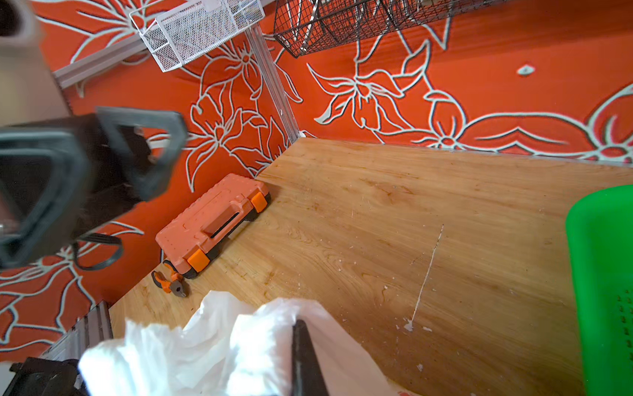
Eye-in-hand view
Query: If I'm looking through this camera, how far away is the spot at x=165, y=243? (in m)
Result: 0.568
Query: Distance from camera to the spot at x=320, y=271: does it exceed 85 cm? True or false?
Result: False
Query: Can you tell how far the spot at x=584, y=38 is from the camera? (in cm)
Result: 38.6
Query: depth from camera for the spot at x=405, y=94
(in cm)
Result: 58.2
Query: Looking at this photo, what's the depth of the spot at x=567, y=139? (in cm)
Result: 45.9
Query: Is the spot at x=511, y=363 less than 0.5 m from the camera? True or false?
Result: True
